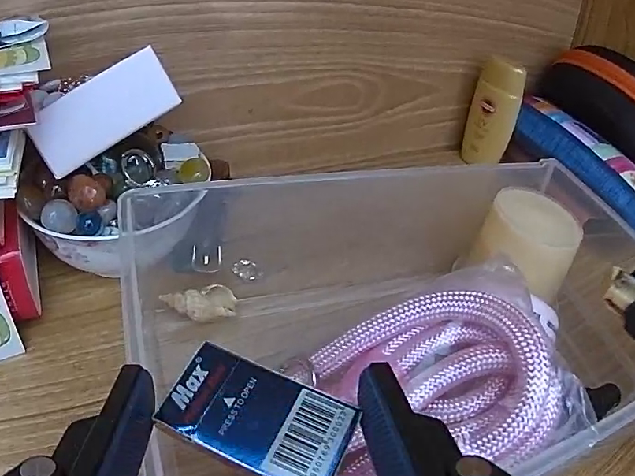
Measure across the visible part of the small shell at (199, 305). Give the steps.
Actual span ≈ 3.3 cm
Opposite edges: (172, 310), (236, 300)
Apparent span = √((236 - 172)² + (310 - 300)²) = 65 px
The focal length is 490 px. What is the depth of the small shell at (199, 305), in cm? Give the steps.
Depth = focal length · actual span / apparent span = 490 · 3.3 / 65 = 24.9 cm
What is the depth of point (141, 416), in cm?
10.3
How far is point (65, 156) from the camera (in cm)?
21.4
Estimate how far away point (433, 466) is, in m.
0.076
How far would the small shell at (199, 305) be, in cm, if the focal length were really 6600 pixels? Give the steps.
Depth = focal length · actual span / apparent span = 6600 · 3.3 / 65 = 335.1 cm
